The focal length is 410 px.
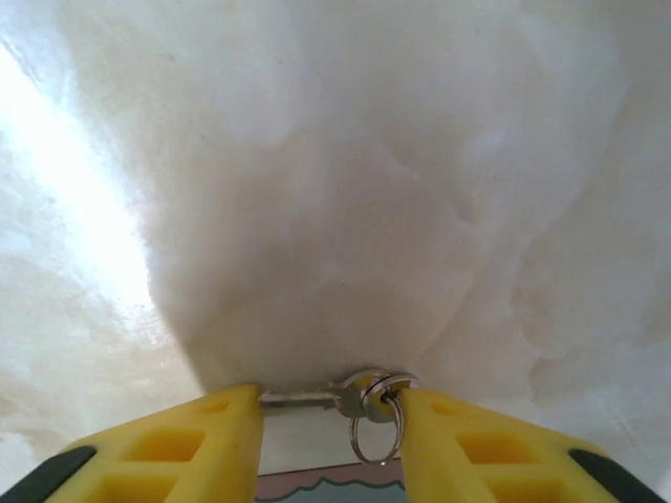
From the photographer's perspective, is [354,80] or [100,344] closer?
[354,80]

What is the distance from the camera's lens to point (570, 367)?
9.3cm

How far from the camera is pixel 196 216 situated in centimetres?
6.5

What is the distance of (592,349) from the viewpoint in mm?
90

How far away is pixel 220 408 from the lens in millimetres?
80

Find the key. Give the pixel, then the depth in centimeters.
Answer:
(305,396), 9.2 centimeters

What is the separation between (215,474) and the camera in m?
0.061

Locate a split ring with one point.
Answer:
[374,432]

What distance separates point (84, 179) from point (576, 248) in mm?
82

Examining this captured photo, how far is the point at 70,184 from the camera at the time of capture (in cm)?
6.1

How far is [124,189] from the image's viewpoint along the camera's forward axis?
6.1 cm

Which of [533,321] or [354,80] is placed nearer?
[354,80]

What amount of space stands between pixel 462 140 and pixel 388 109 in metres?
0.012

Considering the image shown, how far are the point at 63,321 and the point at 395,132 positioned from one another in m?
0.068

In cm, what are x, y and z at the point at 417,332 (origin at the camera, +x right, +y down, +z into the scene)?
(1.8, 1.6, 8.3)

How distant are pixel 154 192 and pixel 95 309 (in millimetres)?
28

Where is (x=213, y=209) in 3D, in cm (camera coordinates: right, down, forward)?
(-1.8, -0.7, 6.4)

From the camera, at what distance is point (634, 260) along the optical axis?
0.250ft
